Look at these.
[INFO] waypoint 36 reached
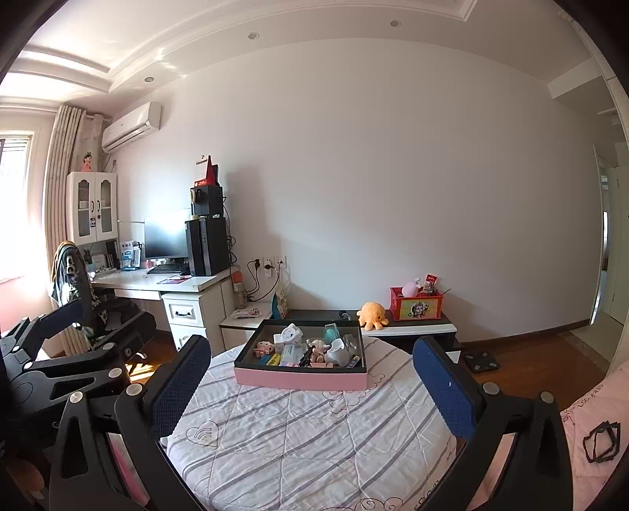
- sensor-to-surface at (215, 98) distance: 1.54m
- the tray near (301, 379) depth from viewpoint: 0.46m
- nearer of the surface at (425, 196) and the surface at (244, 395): The surface at (244, 395)
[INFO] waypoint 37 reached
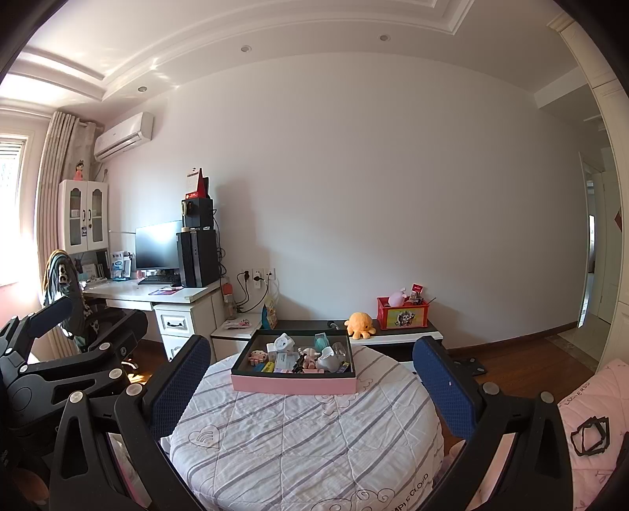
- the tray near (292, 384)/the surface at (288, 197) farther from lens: The surface at (288, 197)
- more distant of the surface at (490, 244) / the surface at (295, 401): The surface at (490, 244)
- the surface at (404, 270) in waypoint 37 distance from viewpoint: 1.64m
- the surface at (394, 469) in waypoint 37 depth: 0.26m
